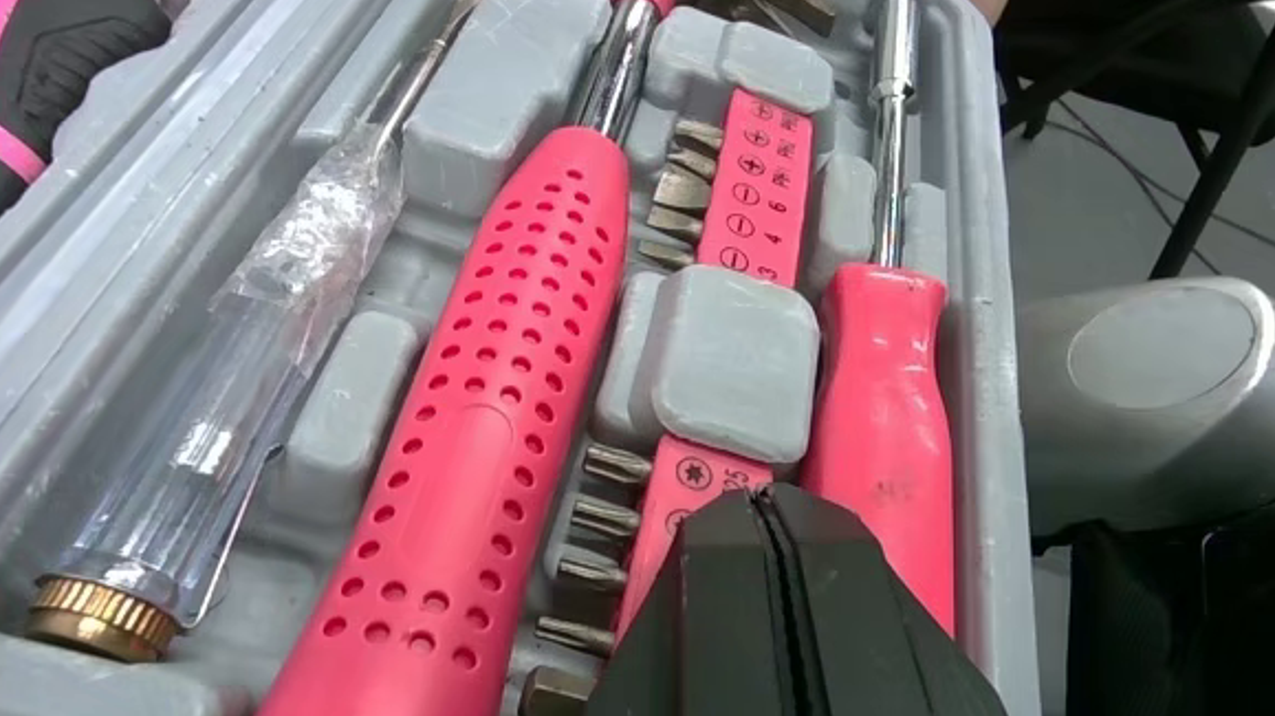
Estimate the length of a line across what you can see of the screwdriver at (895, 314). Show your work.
Physical span: about 1.9 cm
Edges: (821, 317), (940, 313)
Apparent span = sqrt((940 - 821)^2 + (317 - 313)^2) = 119 px
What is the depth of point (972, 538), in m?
0.117
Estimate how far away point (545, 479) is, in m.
0.107
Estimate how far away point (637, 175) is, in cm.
14.5
